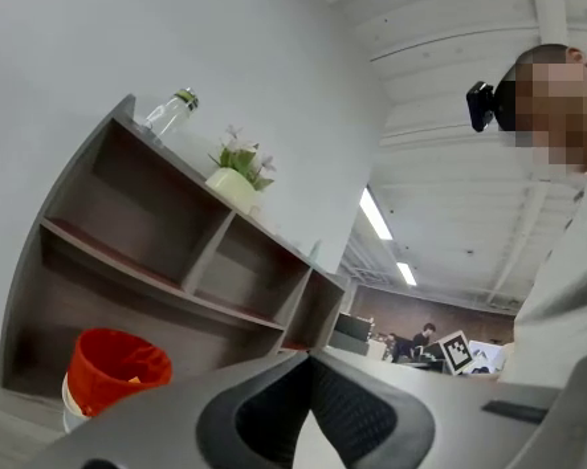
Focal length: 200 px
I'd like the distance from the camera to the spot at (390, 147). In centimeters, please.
180.1 cm.
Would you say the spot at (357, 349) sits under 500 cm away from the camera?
Yep.
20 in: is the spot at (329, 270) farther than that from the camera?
Yep.
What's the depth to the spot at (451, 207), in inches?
78.3 in.
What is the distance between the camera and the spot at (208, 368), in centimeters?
51.2 cm.
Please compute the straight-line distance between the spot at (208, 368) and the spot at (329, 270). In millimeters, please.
635 mm.
